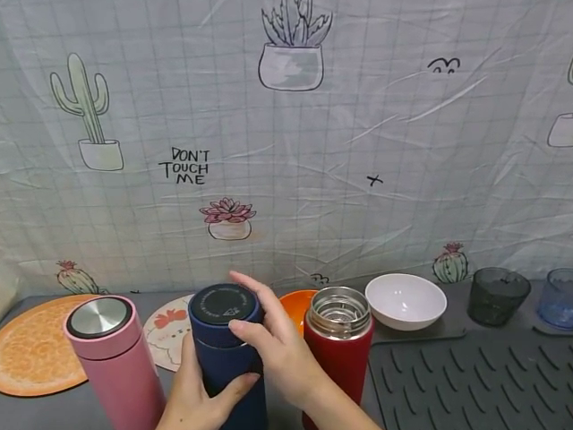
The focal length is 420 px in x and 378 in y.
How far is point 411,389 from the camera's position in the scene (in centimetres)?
52.6

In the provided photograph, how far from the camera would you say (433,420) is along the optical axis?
0.48 m

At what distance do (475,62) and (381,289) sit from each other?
346 mm

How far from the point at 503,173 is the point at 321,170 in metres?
0.26

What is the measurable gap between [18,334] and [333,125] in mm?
586

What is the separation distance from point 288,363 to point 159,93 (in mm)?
402

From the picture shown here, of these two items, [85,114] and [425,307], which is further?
[425,307]

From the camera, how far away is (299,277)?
0.72 meters

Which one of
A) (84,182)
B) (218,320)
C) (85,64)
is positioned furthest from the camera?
(84,182)

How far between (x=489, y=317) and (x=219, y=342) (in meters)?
0.46

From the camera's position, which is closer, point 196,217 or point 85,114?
point 85,114

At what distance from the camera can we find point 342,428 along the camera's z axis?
1.066 feet

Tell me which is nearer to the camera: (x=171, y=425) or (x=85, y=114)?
(x=171, y=425)

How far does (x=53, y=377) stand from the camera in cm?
53.7

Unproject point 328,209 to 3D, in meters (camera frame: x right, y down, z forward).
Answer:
(0.063, -0.009, 0.643)

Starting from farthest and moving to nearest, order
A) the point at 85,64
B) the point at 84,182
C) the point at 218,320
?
1. the point at 84,182
2. the point at 85,64
3. the point at 218,320

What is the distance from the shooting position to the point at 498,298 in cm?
61.6

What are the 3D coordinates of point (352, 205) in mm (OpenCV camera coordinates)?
(98, -16, 642)

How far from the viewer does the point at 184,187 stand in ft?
2.00

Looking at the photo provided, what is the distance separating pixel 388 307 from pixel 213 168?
1.151 ft

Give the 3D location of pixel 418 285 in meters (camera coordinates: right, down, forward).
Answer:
(0.196, 0.117, 0.635)

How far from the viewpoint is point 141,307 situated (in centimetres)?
73.0

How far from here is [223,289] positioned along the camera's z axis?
0.38 m
